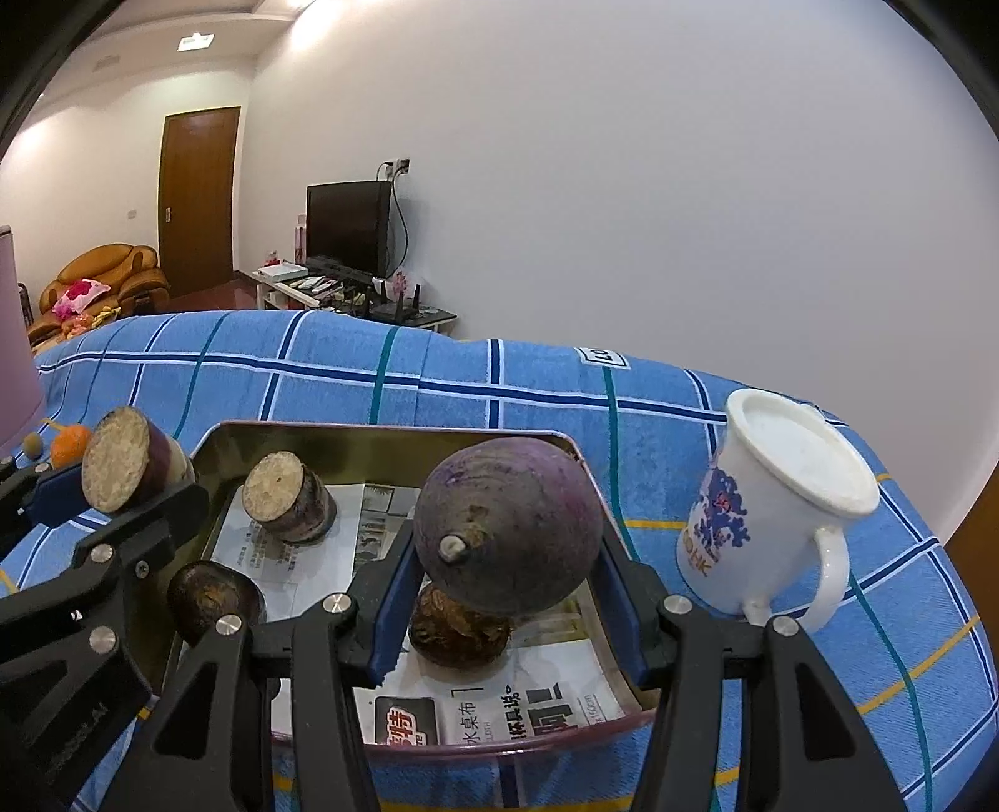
The round purple fruit has a width of 4.8 centimetres.
Of the two, the tin and the round purple fruit, the farther is the tin.
A straight line from the round purple fruit seen at (509,524) to the tin seen at (399,437) would be 12.4 centimetres long.
